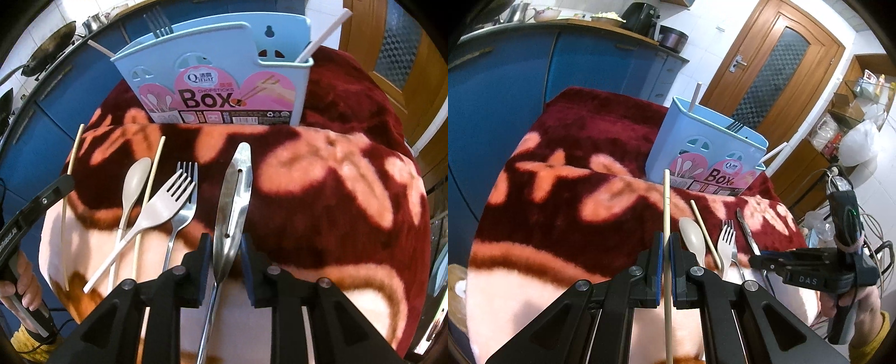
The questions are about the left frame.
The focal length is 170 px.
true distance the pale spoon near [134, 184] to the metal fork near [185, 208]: 6 cm
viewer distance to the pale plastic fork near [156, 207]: 14 cm
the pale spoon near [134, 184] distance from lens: 15 cm
